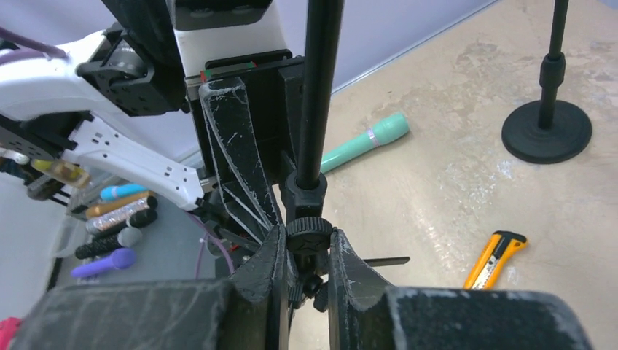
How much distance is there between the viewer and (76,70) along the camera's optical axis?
0.266 metres

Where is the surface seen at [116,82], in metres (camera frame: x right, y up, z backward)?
(-0.162, 0.079, -0.256)

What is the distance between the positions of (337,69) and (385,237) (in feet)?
1.439

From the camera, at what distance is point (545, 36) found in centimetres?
55.3

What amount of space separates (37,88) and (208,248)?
42.4 cm

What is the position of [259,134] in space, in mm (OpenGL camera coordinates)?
(-33, 27, -191)

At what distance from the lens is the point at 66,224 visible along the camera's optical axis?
258.7 cm

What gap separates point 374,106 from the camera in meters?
0.660

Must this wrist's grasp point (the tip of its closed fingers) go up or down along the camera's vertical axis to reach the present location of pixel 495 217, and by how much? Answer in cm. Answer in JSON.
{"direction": "down", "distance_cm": 2.9}

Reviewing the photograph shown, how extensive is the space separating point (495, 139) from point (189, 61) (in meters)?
0.493

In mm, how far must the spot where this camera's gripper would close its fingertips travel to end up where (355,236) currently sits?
401

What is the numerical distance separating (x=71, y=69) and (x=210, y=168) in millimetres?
177

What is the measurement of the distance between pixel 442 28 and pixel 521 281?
0.572m

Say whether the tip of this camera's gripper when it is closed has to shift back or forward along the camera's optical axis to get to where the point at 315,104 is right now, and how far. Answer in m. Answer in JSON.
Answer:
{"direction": "back", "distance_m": 0.045}

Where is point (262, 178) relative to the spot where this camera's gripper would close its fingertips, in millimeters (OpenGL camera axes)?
(-27, 27, -28)

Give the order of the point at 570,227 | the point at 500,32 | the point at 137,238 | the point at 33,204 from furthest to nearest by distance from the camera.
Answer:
1. the point at 33,204
2. the point at 137,238
3. the point at 500,32
4. the point at 570,227

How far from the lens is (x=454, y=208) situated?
48.2cm

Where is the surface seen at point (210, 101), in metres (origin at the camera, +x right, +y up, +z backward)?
(-0.050, 0.037, -0.152)

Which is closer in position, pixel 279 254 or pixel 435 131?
pixel 279 254

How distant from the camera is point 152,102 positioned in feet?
0.865

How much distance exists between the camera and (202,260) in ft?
2.179

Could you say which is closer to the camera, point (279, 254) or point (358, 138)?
point (279, 254)

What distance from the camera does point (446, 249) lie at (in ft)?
1.504

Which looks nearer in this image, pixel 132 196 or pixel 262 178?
pixel 262 178

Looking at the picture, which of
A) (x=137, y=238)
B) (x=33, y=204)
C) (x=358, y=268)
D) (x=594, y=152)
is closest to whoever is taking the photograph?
(x=358, y=268)

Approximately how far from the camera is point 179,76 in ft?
0.866

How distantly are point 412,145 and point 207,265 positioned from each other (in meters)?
0.470
